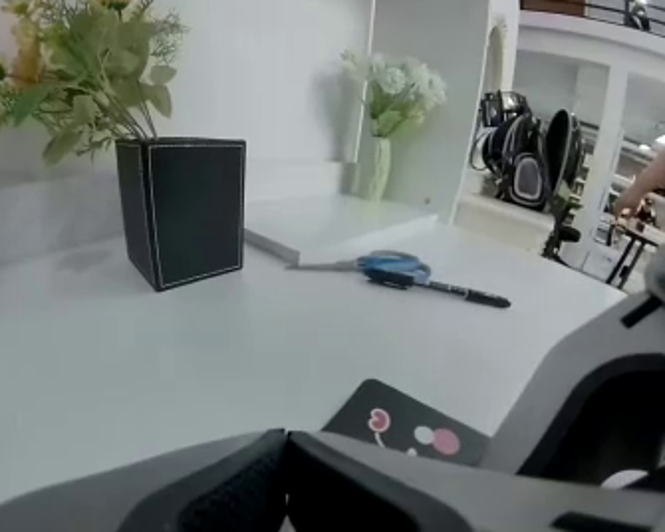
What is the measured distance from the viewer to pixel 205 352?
0.555 ft

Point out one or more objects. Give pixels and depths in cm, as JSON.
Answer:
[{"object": "notebook", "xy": [415, 429], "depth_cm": 13.4}, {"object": "scissors", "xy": [390, 266], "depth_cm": 31.9}]

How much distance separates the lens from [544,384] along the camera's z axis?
95 mm

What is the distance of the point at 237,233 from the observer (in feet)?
0.851

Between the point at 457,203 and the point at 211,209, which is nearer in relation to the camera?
the point at 211,209

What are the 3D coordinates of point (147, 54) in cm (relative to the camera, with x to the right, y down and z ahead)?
(-16.9, -20.9, 22.2)

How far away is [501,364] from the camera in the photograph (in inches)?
8.05

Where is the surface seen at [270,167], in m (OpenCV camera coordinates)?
(-0.101, -0.168, 0.488)

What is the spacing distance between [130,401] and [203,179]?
16.7 cm

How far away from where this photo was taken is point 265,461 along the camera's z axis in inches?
3.28

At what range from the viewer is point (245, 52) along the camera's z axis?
386mm

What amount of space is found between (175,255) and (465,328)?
0.246 m

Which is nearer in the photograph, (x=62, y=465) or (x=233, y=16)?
(x=62, y=465)

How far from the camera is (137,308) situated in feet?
0.640

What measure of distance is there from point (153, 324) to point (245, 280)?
0.094 meters

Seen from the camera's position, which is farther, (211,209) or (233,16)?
(233,16)

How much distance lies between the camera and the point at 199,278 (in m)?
0.245

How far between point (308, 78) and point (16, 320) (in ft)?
1.830
